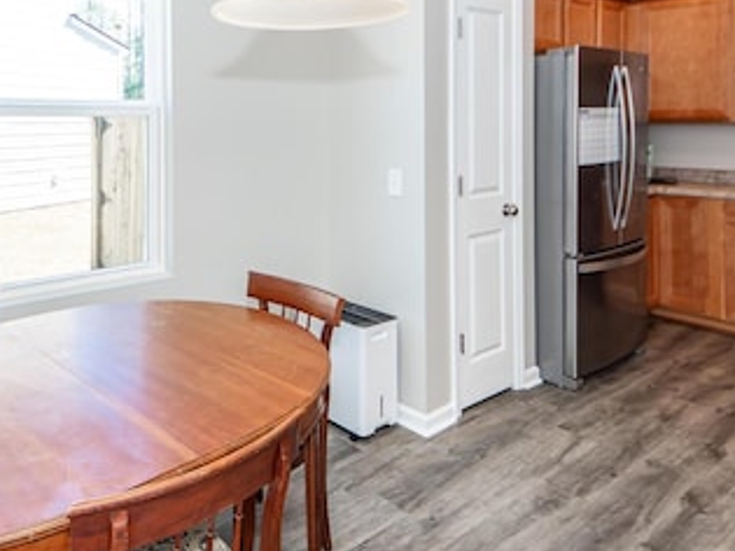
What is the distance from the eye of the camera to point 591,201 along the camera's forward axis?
3832 mm

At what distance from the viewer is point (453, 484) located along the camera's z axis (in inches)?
114

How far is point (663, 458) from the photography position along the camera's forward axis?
320cm

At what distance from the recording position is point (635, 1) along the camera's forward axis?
520 cm

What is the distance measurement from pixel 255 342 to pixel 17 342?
0.71 m

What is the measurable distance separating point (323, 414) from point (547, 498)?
1131mm

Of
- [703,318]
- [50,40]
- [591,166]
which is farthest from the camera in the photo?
[703,318]

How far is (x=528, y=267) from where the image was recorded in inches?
153

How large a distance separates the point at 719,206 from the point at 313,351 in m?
3.84

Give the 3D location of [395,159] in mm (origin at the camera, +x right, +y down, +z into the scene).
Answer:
(120, -560, 3253)

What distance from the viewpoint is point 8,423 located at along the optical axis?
4.65 feet

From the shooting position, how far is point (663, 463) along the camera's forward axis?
3.16 m

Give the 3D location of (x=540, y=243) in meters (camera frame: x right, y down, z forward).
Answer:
(0.93, -0.19, 3.93)

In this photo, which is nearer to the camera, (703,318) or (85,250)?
(85,250)

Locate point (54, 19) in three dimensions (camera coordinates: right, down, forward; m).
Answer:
(-1.24, -1.02, 2.48)

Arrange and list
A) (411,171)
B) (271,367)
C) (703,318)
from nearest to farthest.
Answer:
(271,367) < (411,171) < (703,318)

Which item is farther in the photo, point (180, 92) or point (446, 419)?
point (446, 419)

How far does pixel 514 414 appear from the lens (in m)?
3.58

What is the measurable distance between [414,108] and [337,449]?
1.59m

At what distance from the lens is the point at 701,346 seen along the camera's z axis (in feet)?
15.6

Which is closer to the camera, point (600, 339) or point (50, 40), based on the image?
point (50, 40)

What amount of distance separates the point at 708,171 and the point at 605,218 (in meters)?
2.02

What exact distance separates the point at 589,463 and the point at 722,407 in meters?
1.09
